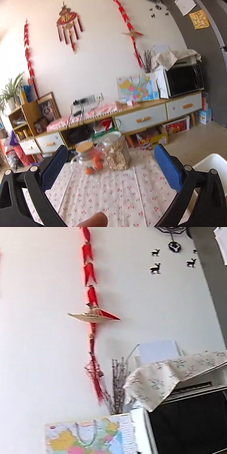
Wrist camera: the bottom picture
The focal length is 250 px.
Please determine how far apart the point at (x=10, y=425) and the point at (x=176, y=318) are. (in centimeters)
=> Around 101.7 centimeters.
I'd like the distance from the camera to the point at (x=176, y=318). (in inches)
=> About 54.1 inches from the camera.
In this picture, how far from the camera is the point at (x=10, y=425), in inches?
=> Maybe 42.8 inches.
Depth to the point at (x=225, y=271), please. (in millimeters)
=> 1271 millimeters, roughly.
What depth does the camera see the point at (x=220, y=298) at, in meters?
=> It's 1.345 meters away.
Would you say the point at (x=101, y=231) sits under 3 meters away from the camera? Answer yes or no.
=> yes
